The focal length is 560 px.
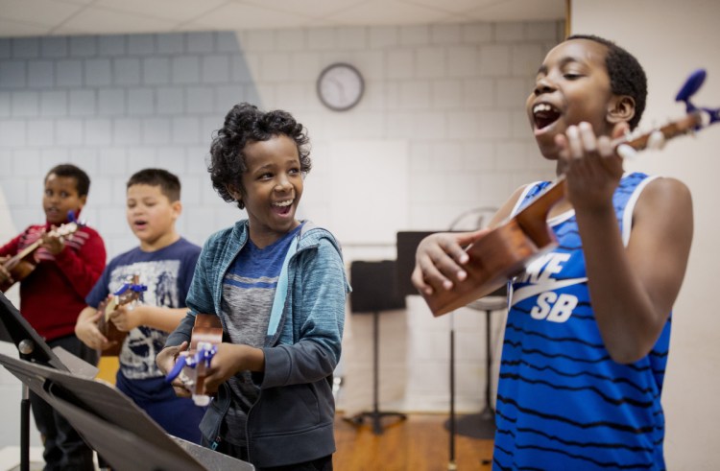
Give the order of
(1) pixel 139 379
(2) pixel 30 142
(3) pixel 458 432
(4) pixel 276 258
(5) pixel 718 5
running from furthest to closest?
(2) pixel 30 142, (3) pixel 458 432, (5) pixel 718 5, (1) pixel 139 379, (4) pixel 276 258

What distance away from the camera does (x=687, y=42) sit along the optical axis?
2.62 m

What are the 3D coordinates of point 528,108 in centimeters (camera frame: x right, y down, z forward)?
(29, -22, 98)

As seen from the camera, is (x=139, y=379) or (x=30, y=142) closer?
(x=139, y=379)

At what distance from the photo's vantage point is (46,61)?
4.38 m

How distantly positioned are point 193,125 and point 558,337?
3.92 metres

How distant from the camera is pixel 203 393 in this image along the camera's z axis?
94cm

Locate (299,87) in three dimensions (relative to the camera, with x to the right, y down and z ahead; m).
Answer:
(-0.46, -1.11, 4.23)

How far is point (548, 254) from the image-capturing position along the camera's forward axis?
905 mm

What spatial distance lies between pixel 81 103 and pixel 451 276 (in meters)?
4.35

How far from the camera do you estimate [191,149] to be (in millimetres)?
4309

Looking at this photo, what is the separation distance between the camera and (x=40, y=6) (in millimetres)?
3779

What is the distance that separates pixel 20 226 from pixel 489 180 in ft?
12.0

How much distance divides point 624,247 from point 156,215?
1973 mm

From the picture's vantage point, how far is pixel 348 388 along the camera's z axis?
394 centimetres

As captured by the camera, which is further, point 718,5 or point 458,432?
point 458,432

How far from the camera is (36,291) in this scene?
109 inches

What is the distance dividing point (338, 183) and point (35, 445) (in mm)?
2740

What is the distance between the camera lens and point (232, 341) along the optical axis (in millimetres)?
1223

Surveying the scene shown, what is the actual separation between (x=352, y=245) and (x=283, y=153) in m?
2.91

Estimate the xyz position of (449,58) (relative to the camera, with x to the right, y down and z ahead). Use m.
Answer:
(0.66, -1.30, 4.13)

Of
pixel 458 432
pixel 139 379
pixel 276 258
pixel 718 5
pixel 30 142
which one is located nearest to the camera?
pixel 276 258

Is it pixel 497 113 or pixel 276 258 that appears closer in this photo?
pixel 276 258
